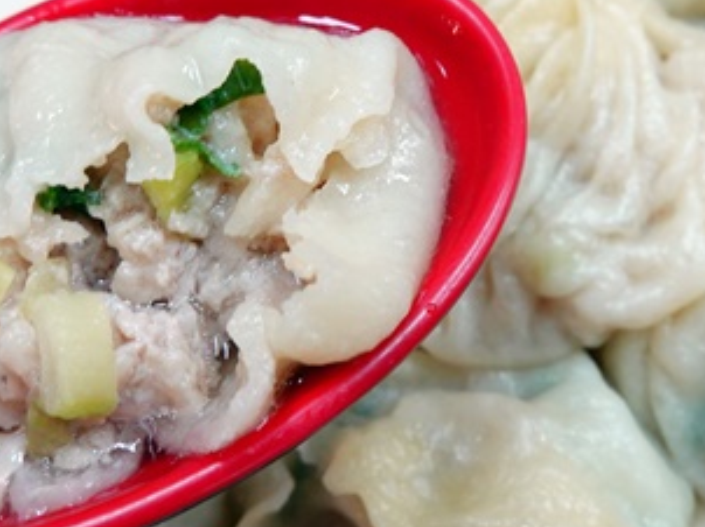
breadth of the green vegetable filling at (197, 138) - 0.6 centimetres.
line length the minced meat filling at (145, 346) to the green vegetable filling at (197, 138) - 1.6 centimetres.
physical length of the green vegetable filling at (197, 138) - 1.3 centimetres.
the bitten dumpling at (71, 264) to the chopped green onion at (73, 353) dist - 1.0 centimetres.
